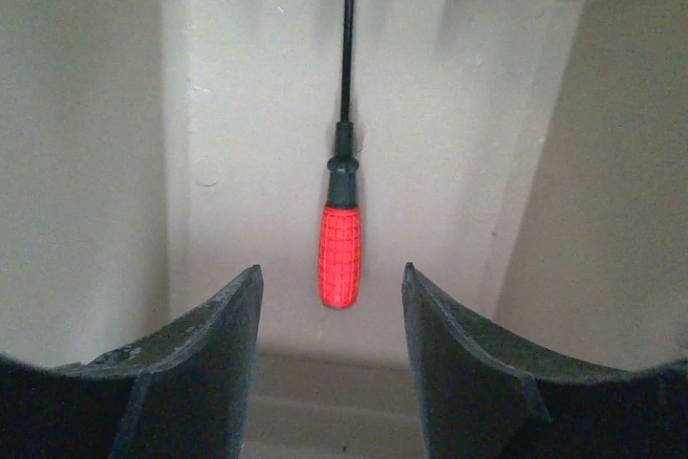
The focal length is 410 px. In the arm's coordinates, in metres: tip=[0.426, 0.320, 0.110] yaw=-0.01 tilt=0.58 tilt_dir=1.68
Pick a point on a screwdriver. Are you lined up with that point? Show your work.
Screwdriver: pixel (340, 253)
Spot straight below the gripper: (343, 222)
Offset right in the image ≈ -0.002 m
Offset up in the image ≈ -0.017 m
Image right, in the arm's axes = (cos(yaw), sin(yaw)) = (cos(-0.01), sin(-0.01)) = (1.000, -0.010)
Image up, in the arm's axes = (-sin(yaw), cos(yaw)) = (0.010, 1.000)
Move = offset right × image right + offset up × image up = -0.002 × (1.000, -0.010) + (-0.017) × (0.010, 1.000) = (-0.002, -0.017) m
Target = tip + move = (0.426, 0.320) + (-0.002, -0.017) = (0.424, 0.303) m
Length of the move = √((-0.002)² + (-0.017)²) = 0.017 m
Lined up (within 0.02 m)? 0.017 < 0.02, so yes
